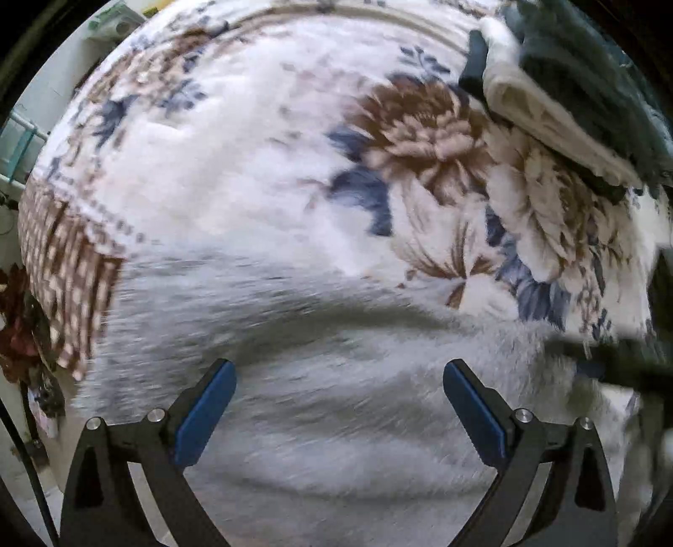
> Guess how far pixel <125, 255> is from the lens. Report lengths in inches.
6.8 in.
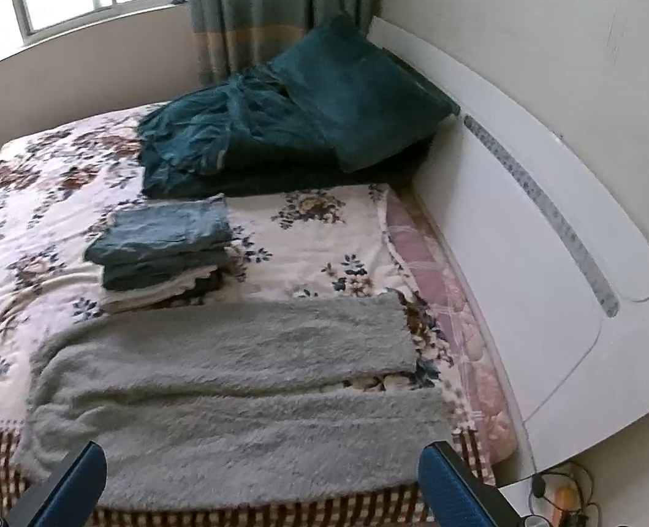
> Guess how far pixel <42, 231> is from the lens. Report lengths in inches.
40.6 in.
